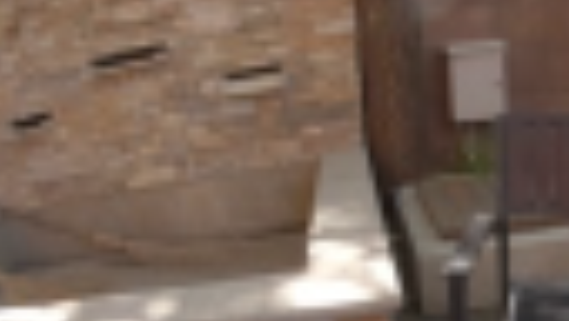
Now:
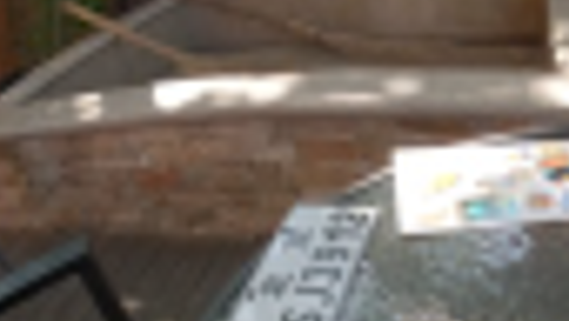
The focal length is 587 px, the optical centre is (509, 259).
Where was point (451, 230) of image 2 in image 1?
out of view
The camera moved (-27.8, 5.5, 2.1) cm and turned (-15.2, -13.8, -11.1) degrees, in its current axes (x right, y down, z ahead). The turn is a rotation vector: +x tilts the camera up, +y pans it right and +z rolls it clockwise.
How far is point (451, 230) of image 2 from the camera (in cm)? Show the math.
In image 1: out of view, so can't triangulate
Estimated depth: about 53.1 cm
